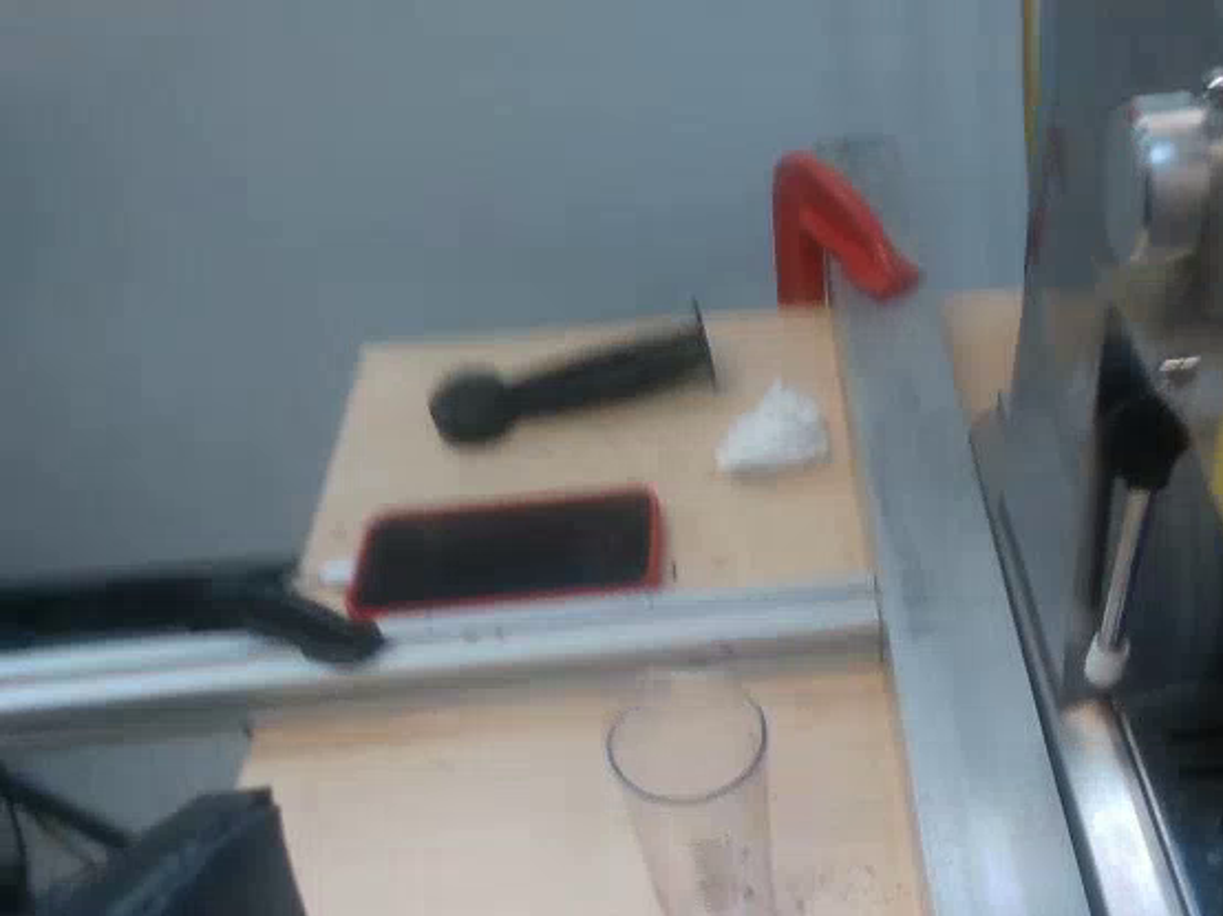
<question>How about the crumpled white tissue, does it exceed 24 mm across? (yes/no)</question>
<answer>Yes</answer>
<question>Kindly provide the distance between the red case seen at (508, 548) and the red clamp seen at (835, 226). Answer in a sentence.</question>
<answer>The red case and the red clamp sit about 246 mm from each other.</answer>
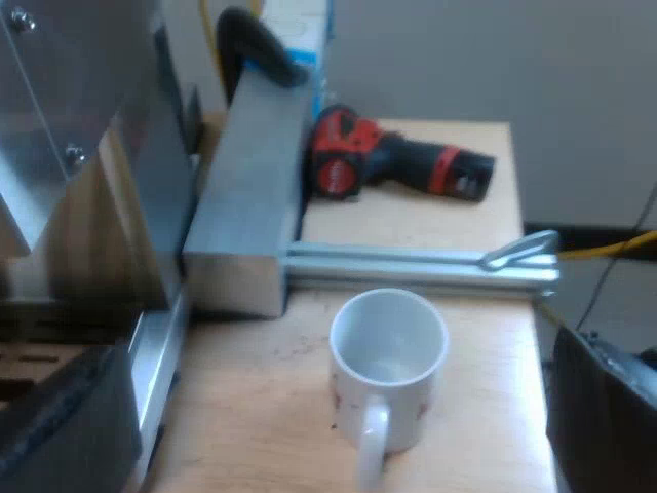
<question>How about the white mug, does it exceed 200 mm across? (yes/no)</question>
<answer>No</answer>
<question>Kindly provide the distance between the white mug seen at (388, 354) and the rail seen at (422, 264). Answer in a sentence.</question>
<answer>The white mug and the rail sit about 112 mm from each other.</answer>
